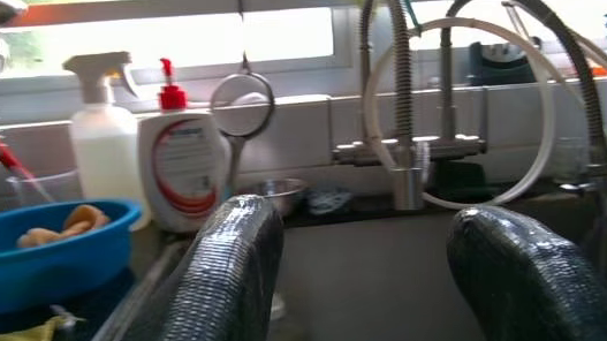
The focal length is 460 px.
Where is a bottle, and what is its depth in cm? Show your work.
Position in the image: (182, 149)
Edge pixels: (180, 89), (189, 231)
Size in pixels = √((189 - 180)² + (231 - 89)²) = 142 px
Actual size ≈ 16.0 cm
Distance from the camera = focal length × actual size / size in pixels = 460 × 16.0 / 142 = 51.8 cm
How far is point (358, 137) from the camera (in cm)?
55.7
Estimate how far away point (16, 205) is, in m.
0.536
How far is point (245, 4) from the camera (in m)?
0.553
